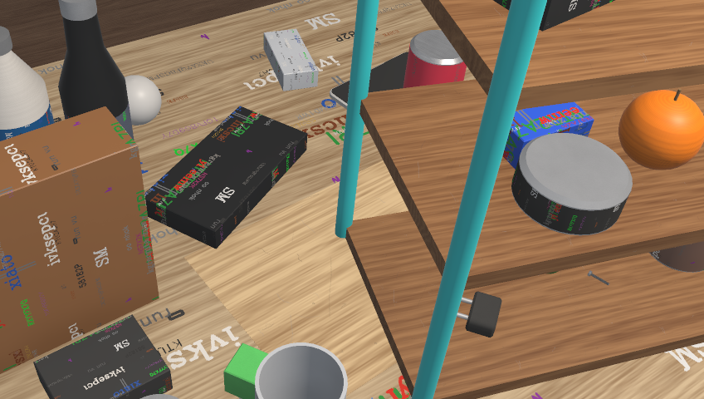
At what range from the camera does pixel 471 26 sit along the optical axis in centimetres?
47.7

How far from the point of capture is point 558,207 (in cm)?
56.5

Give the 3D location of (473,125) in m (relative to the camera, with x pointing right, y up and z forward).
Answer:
(0.104, 0.063, 0.669)

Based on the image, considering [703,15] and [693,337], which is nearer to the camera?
[703,15]

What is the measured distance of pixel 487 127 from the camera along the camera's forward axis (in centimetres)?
44.2

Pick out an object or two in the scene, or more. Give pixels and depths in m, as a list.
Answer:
- cube (243,371): 0.644 m
- ball (142,99): 0.867 m
- box (106,366): 0.640 m

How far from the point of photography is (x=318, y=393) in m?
0.647

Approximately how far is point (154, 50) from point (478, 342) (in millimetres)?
578

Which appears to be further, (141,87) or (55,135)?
(141,87)

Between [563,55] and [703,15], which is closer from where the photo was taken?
[563,55]

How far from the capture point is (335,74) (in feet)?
3.310

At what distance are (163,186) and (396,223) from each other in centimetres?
24.0

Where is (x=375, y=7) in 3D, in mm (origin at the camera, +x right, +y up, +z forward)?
(19, 152, 621)

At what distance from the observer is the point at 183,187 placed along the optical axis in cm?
80.0

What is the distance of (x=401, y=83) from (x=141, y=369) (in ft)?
1.673

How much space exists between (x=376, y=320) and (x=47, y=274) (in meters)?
0.291

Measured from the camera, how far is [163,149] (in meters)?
0.879

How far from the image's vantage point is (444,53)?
843 millimetres
